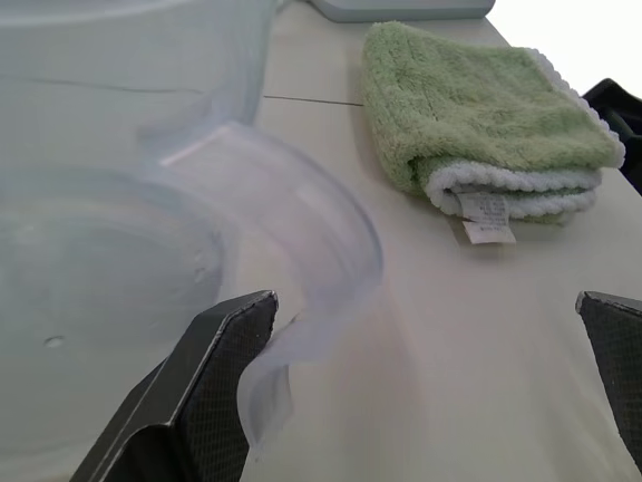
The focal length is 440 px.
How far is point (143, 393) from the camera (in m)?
0.060
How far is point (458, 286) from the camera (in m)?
0.192
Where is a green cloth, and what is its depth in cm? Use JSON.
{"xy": [477, 124], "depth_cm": 24.1}
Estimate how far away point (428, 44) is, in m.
0.280
